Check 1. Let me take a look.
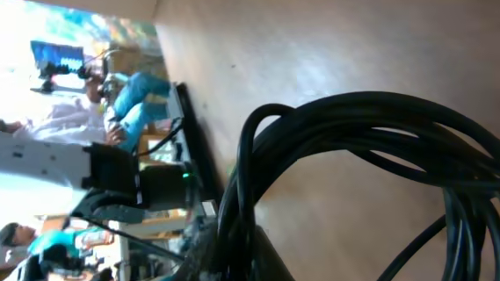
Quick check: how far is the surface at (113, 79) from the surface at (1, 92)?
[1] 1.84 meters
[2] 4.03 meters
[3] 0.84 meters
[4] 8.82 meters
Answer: 3
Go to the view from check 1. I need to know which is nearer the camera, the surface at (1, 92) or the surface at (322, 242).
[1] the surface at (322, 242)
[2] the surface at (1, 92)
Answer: 1
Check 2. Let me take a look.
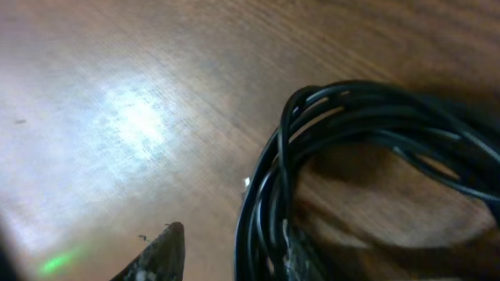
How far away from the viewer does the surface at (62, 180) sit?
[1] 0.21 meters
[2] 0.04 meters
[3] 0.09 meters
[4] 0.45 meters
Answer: 1
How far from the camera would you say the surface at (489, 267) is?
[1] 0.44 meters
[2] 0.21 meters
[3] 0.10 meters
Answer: 3
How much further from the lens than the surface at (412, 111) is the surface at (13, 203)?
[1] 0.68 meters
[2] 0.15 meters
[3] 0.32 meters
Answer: 2
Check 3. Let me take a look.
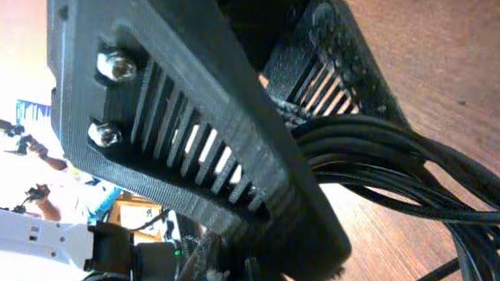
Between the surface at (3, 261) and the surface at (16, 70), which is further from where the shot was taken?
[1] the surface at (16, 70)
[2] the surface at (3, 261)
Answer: 1
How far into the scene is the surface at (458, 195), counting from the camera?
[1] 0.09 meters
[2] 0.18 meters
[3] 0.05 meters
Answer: 2
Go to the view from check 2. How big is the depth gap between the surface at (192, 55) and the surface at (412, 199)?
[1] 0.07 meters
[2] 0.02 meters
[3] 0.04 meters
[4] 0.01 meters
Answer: 3
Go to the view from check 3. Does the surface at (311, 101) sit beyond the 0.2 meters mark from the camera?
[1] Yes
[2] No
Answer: 2
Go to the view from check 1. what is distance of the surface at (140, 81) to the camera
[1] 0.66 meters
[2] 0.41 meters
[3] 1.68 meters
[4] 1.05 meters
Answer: 3
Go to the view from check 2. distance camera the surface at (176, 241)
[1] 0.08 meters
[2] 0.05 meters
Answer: 1
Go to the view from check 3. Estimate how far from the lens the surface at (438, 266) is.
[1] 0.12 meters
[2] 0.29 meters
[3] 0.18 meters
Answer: 3
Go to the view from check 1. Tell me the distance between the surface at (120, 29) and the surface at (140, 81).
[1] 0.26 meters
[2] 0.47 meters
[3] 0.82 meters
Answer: 3
